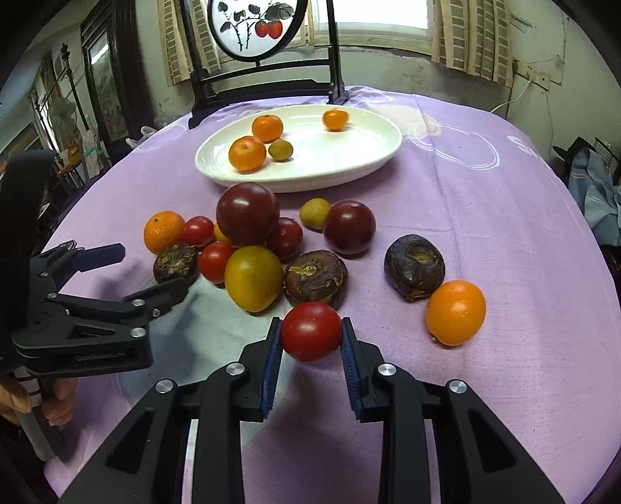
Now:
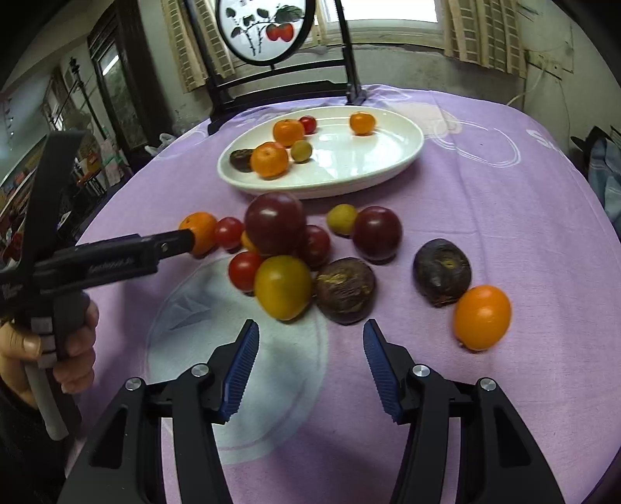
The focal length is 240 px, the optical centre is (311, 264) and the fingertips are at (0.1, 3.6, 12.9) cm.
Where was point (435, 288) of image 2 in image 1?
[407, 282]
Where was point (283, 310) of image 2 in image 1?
[252, 302]
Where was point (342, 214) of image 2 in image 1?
[316, 208]
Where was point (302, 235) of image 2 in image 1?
[274, 227]
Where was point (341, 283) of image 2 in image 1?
[311, 274]
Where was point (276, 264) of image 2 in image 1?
[246, 254]
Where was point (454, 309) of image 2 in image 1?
[427, 305]
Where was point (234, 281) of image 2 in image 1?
[205, 272]
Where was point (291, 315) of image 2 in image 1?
[261, 307]
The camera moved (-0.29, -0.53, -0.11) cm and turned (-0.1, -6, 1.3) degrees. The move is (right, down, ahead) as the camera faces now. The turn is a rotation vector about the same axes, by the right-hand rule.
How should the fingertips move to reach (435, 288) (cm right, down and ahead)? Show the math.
In image 1: (407, 282)
Lens distortion: too large to triangulate
Depth ≈ 13.3 cm
Right of the camera ≈ 7.6 cm
Down from the camera ≈ 1.5 cm
From the fingertips = (right, down, depth) - fingertips = (7.6, 1.5, 13.3) - (0.1, 3.6, 12.9) = (7.5, -2.1, 0.4) cm
If I closed now, would that point be between the fingertips? no
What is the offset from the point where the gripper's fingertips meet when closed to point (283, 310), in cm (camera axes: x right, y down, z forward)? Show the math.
In image 1: (252, 302)
Lens distortion: small
Without the rotation = (252, 302) rotated by (0.1, 6, -1.3) degrees = (279, 302)
Disparity in y = 302 - 310 = -8 px, too small to triangulate
Depth ≈ 14.4 cm
Right of the camera = (x - centre x) * depth / focal length = (283 - 311) * 14.4 / 240 = -1.7 cm
Down from the camera = (y - centre y) * depth / focal length = (310 - 264) * 14.4 / 240 = 2.8 cm
From the fingertips = (right, down, depth) - fingertips = (-1.7, 2.8, 14.4) - (0.1, 3.6, 12.9) = (-1.8, -0.8, 1.5) cm
If I closed now, would that point be between the fingertips? no
